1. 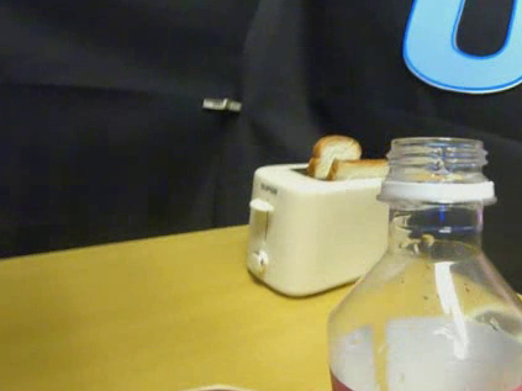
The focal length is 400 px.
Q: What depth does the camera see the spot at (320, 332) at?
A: About 400 millimeters.
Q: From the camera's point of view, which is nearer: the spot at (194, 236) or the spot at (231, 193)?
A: The spot at (194, 236).
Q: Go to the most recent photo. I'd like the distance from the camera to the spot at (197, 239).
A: About 678 millimeters.
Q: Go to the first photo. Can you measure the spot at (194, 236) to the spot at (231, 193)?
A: About 480 millimeters.
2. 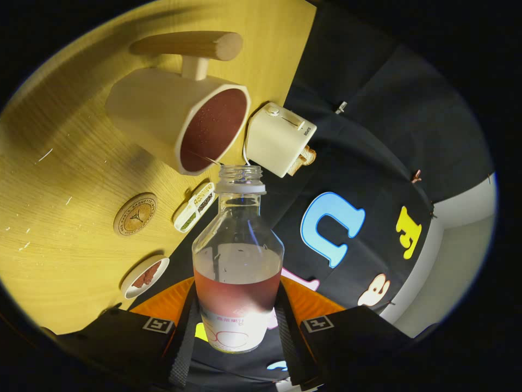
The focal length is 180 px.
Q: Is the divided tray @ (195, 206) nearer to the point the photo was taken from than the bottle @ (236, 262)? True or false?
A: False.
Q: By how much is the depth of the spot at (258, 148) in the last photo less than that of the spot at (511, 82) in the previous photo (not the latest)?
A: 74 millimeters.
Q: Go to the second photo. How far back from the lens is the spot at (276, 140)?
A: About 415 millimeters.
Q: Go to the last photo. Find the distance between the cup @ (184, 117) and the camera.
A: About 60 millimeters.
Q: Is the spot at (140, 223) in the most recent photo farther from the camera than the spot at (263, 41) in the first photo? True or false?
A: False.
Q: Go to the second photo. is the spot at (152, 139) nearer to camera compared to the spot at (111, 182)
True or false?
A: True.
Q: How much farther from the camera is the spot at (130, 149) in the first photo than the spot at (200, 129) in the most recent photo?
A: 930 millimeters.
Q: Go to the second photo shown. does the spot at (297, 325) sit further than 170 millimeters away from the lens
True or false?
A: False.
